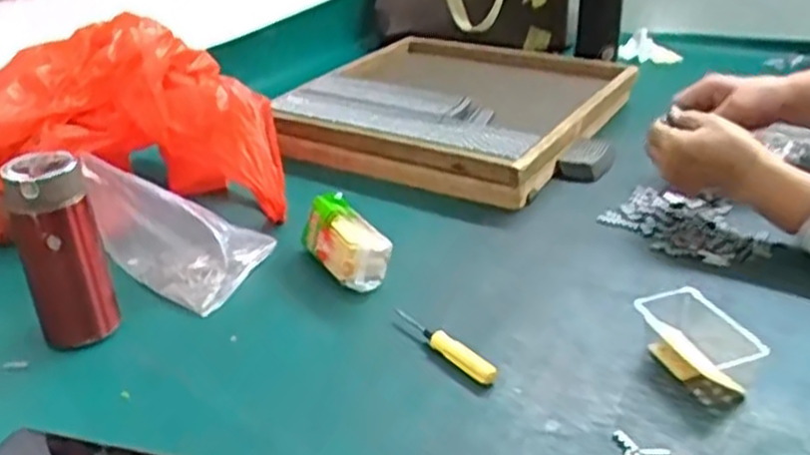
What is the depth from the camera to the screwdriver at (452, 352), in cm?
66.8
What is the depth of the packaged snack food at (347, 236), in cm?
79.2
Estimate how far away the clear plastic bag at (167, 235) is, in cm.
79.4
